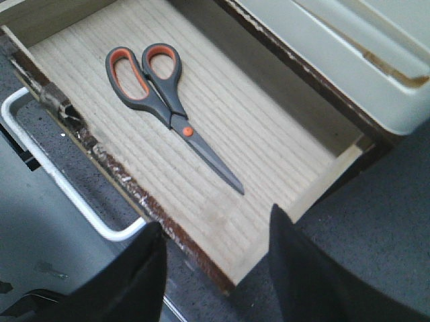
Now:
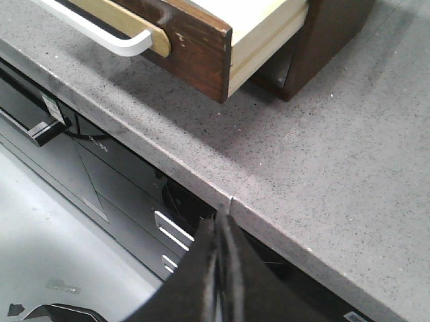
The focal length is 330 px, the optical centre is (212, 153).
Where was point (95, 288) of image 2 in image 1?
[82, 275]
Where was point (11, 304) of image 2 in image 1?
[1, 282]
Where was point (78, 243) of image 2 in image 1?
[70, 227]
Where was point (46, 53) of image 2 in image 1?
[39, 118]
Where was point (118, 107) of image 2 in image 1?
[111, 208]
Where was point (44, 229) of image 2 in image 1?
[37, 208]
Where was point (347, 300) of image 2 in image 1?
out of view
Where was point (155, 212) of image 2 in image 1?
hidden
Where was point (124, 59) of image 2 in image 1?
hidden
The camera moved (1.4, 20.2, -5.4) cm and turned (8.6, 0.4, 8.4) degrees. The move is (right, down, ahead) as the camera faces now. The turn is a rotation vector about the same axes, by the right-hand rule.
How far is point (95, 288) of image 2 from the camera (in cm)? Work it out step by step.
In image 1: (82, 275)
Lens distortion: small
With the camera's turn undone = (82, 275) rotated by (-8.6, -0.4, -8.4) degrees = (94, 355)
Shift in y = 355 - 288 = 67 px
Pixels from centre = 355 - 153 = 202 px
Depth = (focal length · move down - pixels from centre · move ahead) / shift = (330 · 20.2 - 202 · (-5.4)) / 67 = (6666 - (-1090.8)) / 67 = 7756.8 / 67 = 115.8 cm
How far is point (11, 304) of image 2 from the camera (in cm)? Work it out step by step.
In image 1: (1, 282)
Lens distortion: small
With the camera's turn undone = (1, 282) rotated by (-8.6, -0.4, -8.4) degrees = (7, 377)
Shift in y = 377 - 304 = 73 px
Pixels from centre = 377 - 153 = 224 px
Depth = (focal length · move down - pixels from centre · move ahead) / shift = (330 · 20.2 - 224 · (-5.4)) / 73 = (6666 - (-1209.6)) / 73 = 7875.6 / 73 = 107.9 cm
